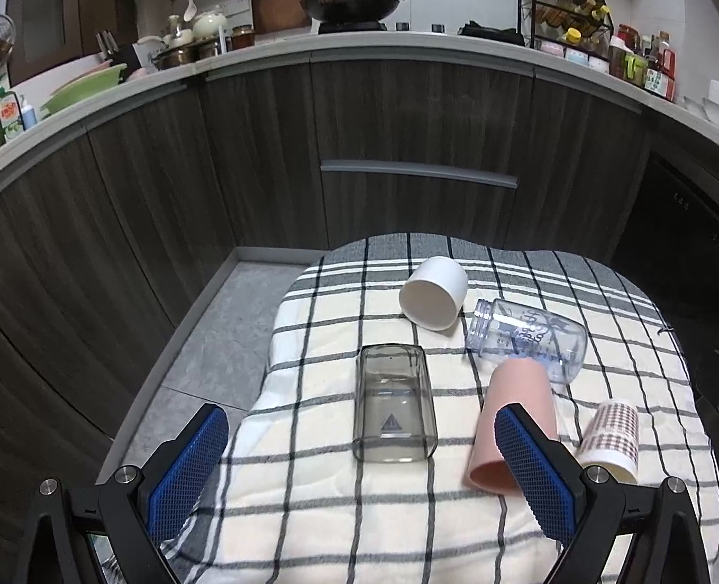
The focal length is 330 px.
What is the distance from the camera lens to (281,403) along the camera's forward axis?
0.305 m

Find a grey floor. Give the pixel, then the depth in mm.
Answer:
(217, 336), 1023 mm

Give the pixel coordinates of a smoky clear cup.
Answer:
(392, 408)

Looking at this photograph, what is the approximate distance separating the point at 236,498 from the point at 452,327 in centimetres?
29.7

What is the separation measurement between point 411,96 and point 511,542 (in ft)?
3.070

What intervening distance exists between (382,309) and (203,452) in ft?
1.072

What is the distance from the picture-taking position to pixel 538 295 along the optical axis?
1.339 ft

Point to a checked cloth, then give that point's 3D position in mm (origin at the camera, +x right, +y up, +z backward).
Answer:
(365, 547), at (4, -201, -199)

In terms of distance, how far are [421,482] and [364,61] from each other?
914mm

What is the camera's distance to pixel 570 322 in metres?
0.279

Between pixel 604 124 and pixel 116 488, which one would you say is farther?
pixel 604 124

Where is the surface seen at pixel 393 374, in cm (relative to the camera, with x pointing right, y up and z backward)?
(3.5, -8.4, -32.6)

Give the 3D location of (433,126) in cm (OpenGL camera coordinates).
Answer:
(20.2, 46.5, -80.8)

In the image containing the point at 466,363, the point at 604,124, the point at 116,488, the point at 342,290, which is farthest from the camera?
the point at 604,124

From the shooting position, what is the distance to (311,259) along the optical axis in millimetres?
1232

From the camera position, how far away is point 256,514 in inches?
8.60

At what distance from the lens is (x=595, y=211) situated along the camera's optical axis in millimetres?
825

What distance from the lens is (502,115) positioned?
0.735m

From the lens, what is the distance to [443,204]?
966mm

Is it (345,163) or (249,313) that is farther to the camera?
(249,313)
